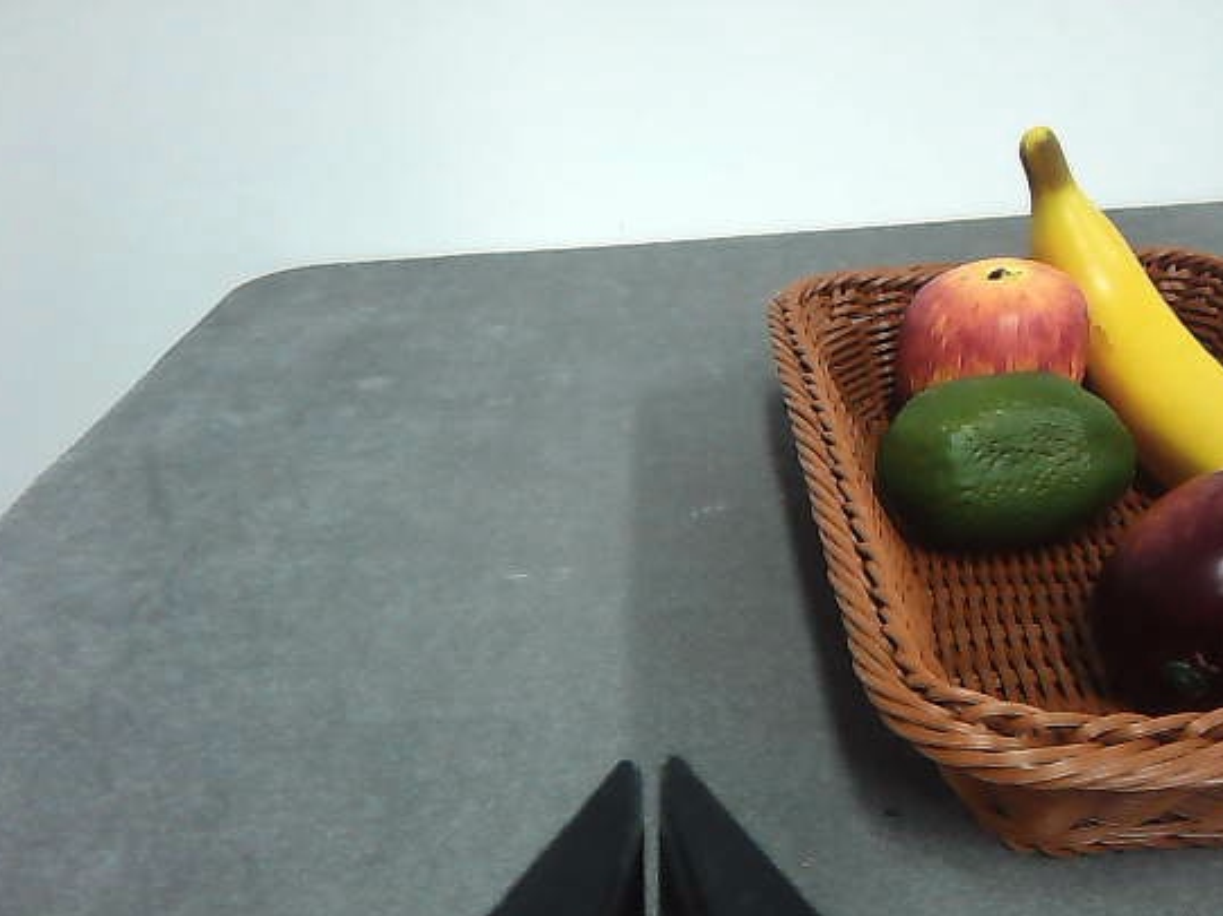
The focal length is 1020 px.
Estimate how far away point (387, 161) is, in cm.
67.1
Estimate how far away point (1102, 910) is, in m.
0.241
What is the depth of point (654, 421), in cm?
47.3
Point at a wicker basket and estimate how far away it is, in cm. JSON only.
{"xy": [975, 657], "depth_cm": 30.3}
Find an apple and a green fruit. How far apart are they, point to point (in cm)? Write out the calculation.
Apple: pixel (1000, 315), depth ≈ 36.3 cm
Green fruit: pixel (1009, 458), depth ≈ 31.6 cm
Gap in the image plane ≈ 5.6 cm
Depth gap = 36.3 - 31.6 = 4.7 cm
Straight-line distance = √(gap in the image plane² + depth gap²) = √(5.6² + 4.7²) = 7.3 cm
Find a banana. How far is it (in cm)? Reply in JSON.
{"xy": [1194, 419], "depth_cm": 34.2}
